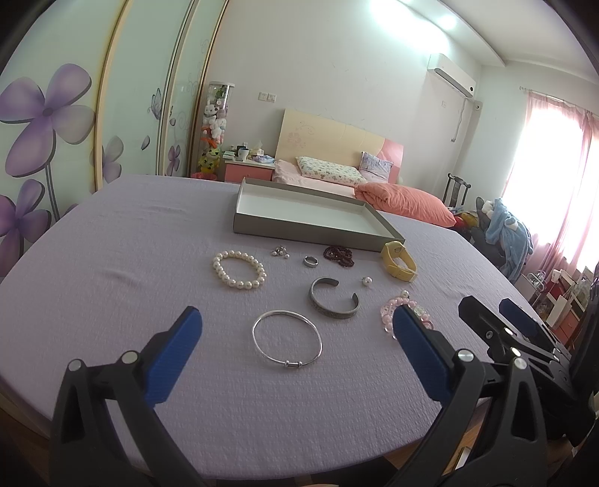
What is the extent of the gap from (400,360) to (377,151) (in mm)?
2607

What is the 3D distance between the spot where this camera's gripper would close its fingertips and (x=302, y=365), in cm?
9.6

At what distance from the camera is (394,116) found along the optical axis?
224.6 cm

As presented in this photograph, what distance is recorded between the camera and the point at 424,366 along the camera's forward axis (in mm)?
72

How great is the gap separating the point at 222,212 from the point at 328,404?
363 mm

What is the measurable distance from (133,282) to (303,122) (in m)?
2.299

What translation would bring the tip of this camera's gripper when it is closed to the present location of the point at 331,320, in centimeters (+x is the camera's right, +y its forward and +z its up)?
(3.8, 12.2, -5.2)

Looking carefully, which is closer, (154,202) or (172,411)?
(172,411)

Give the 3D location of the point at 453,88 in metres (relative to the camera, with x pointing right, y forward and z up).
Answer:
(2.141, 2.079, 2.151)

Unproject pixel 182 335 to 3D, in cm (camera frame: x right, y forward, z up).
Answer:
(-5.0, 8.4, -3.9)

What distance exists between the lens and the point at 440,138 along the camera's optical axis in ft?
8.095

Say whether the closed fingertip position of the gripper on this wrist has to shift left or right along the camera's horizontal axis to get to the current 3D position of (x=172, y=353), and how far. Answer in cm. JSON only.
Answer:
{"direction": "left", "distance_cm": 5.0}

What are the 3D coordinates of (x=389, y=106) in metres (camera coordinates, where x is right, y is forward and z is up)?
(1.053, 2.175, 1.595)

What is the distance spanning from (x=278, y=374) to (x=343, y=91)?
2593 millimetres

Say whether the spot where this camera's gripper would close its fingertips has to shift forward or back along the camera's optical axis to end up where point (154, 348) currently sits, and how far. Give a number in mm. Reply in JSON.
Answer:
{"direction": "back", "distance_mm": 62}

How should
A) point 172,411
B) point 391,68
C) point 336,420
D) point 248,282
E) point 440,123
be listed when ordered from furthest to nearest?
point 440,123, point 391,68, point 248,282, point 336,420, point 172,411

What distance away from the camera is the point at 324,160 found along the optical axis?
7.688 feet

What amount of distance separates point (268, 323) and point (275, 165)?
2052 millimetres

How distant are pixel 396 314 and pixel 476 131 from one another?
3715mm

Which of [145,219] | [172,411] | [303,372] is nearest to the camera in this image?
[172,411]

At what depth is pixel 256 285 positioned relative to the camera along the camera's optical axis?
0.266 m

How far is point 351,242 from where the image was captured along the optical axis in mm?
403

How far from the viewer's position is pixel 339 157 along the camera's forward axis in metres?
2.352

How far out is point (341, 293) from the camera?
298mm

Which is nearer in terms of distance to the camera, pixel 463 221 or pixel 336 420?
pixel 336 420

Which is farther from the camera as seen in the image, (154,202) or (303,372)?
(154,202)

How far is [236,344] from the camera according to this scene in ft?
0.639
